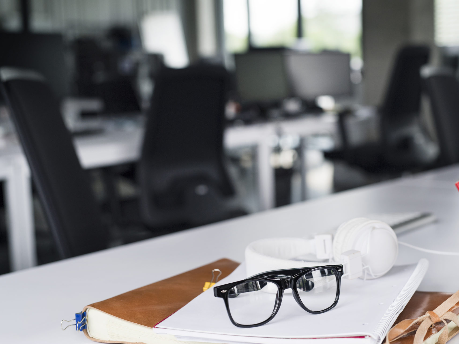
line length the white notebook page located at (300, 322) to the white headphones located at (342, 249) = 15.7 cm
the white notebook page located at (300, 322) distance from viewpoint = 86.7 cm
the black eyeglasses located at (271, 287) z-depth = 92.5 cm
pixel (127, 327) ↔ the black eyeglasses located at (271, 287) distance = 15.8 cm
